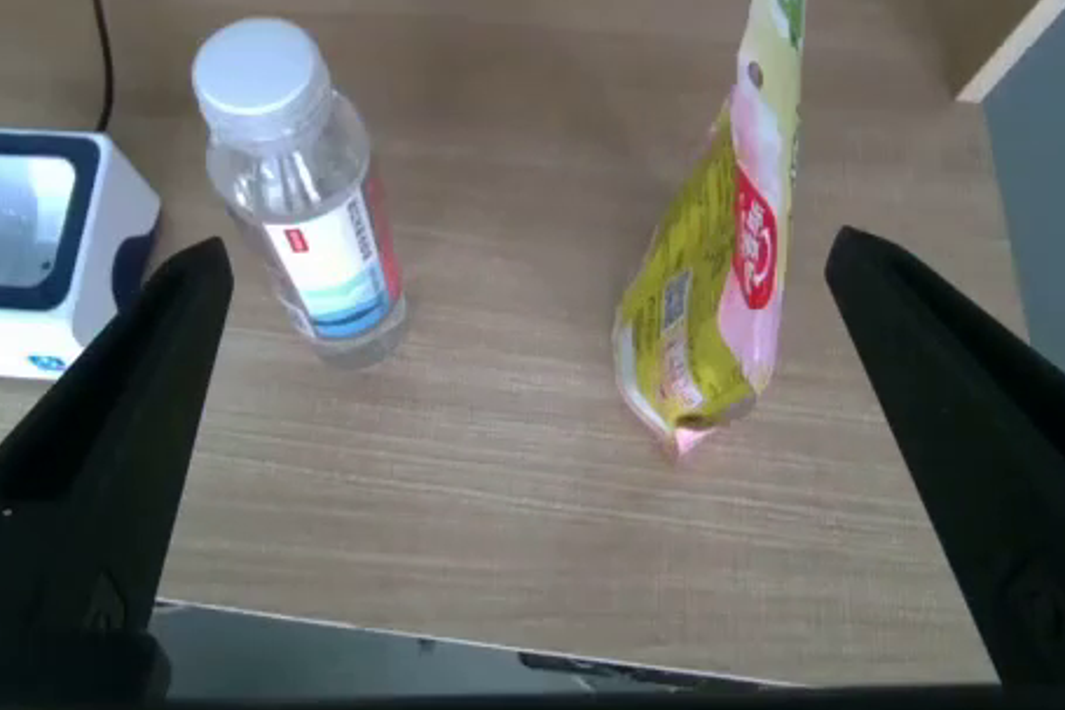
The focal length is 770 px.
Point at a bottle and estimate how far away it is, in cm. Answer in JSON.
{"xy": [289, 144], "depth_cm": 23.4}
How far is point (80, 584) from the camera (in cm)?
7.2
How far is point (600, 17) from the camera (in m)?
0.491
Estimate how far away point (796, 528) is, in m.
0.363
